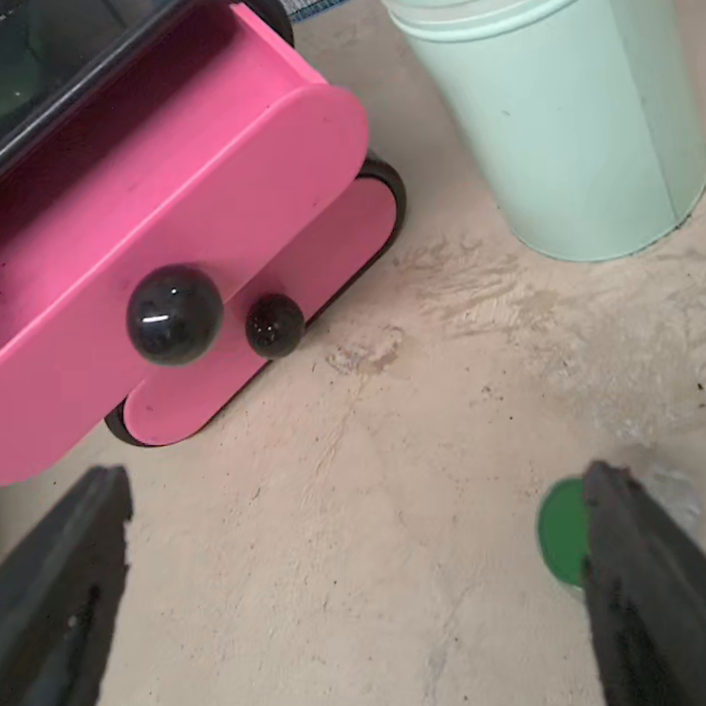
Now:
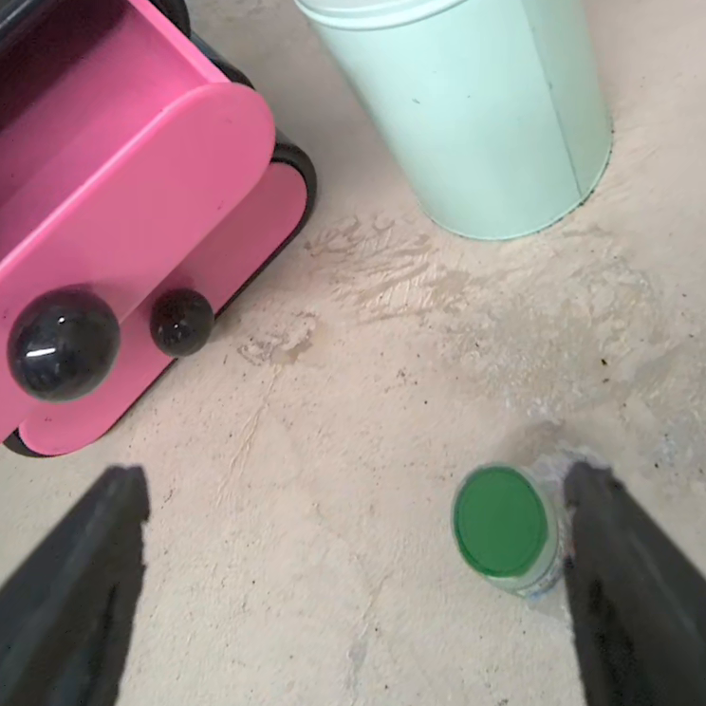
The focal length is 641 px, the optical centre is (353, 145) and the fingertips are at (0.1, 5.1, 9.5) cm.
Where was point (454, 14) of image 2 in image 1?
[545, 25]
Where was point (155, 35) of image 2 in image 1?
[262, 46]
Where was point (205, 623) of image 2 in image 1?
[287, 618]
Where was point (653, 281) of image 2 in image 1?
out of view
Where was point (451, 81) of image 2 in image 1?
[541, 92]
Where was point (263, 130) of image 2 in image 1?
[357, 130]
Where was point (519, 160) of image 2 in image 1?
[610, 176]
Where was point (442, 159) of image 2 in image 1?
[531, 175]
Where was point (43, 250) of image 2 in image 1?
[158, 230]
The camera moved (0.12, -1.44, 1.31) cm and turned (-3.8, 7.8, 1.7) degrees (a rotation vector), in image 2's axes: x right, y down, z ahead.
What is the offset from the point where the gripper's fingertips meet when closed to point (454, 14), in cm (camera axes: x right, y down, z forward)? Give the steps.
Match in image 1: (545, 25)
Lens distortion: small
Without the rotation = (545, 25) rotated by (3.8, -7.8, -1.7) degrees = (451, -20)
Parallax in y = -20 − 14 = -34 px
Pixels from centre = -20 − 145 = -165 px
Depth = (focal length × move down − pixels from centre × move ahead) / parallax = (641 × (-1.44) − (-165) × 1.31) / (-34) = (-923.04 − (-216.15)) / (-34) = -706.89 / (-34) = 20.8 cm
Right of the camera ≈ 3.3 cm
Down from the camera ≈ -4.0 cm
Offset = (right, down, depth) − fingertips = (3.3, -4.0, 20.8) − (0.1, 5.1, 9.5) = (3.2, -9.1, 11.3) cm
Between the fingers? no
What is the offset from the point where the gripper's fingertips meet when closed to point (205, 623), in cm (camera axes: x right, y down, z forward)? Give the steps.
Match in image 1: (287, 618)
Lens distortion: small
Without the rotation = (287, 618) rotated by (3.8, -7.8, -1.7) degrees = (215, 567)
Parallax in y = 567 − 623 = -56 px
Pixels from centre = 567 − 145 = 422 px
Depth = (focal length × move down − pixels from centre × move ahead) / parallax = (641 × (-1.44) − 422 × 1.31) / (-56) = (-923.04 − 552.82) / (-56) = -1475.86 / (-56) = 26.4 cm
Right of the camera ≈ -6.1 cm
Down from the camera ≈ 18.4 cm
Offset = (right, down, depth) − fingertips = (-6.1, 18.4, 26.4) − (0.1, 5.1, 9.5) = (-6.2, 13.3, 16.9) cm
Between the fingers? no
